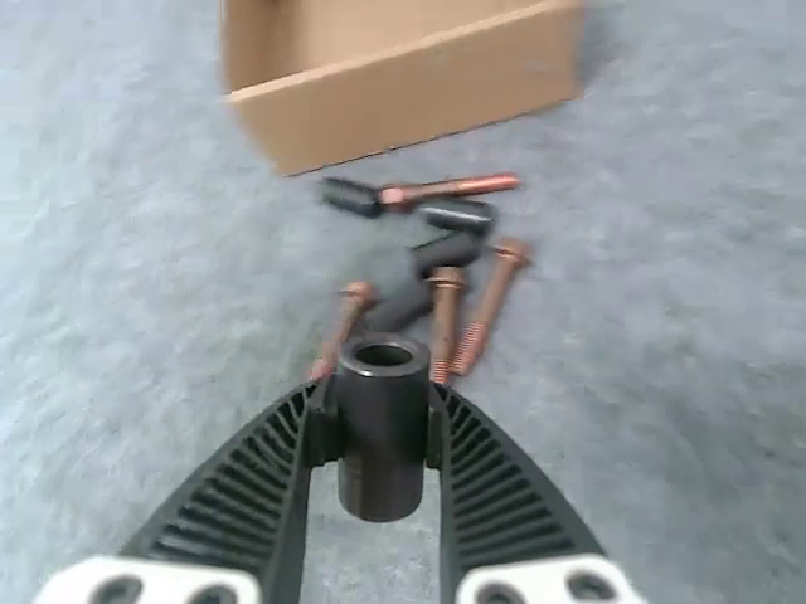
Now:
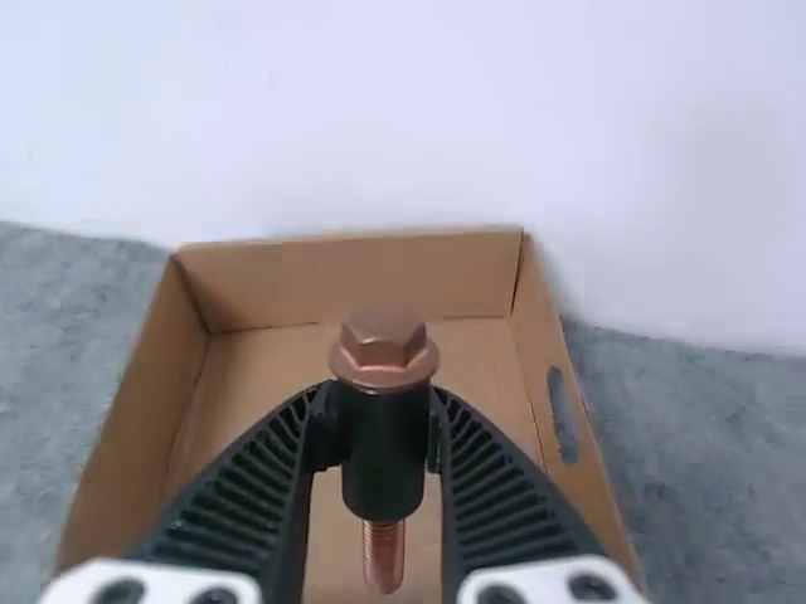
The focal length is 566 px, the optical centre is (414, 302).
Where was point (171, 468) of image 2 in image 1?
[275, 65]
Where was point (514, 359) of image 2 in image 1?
out of view
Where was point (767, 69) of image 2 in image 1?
out of view
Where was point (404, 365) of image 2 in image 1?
moved
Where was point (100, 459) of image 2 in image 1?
[228, 22]
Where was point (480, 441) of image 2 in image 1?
on the gripper
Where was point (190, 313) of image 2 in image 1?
out of view
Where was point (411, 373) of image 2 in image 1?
moved
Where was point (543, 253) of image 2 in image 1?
out of view
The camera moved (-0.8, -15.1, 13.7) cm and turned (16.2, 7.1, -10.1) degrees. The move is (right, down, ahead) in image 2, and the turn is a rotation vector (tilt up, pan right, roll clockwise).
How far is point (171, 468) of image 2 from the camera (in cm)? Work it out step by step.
Match in image 1: (275, 65)
Lens distortion: small
With the camera's turn undone = (275, 65) rotated by (-16.2, -7.1, 10.1) degrees = (241, 207)
Parallax in y = 207 - 468 = -261 px
Pixels from centre = 207 - 302 = -95 px
Depth = (focal length · move down - pixels from centre · move ahead) / parallax = (566 · (-15.1) - (-95) · 13.7) / (-261) = (-8546.6 - (-1301.5)) / (-261) = -7245.1 / (-261) = 27.8 cm
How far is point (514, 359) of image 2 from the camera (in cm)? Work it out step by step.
Match in image 1: out of view, so can't triangulate
Estimated depth ≈ 32.8 cm
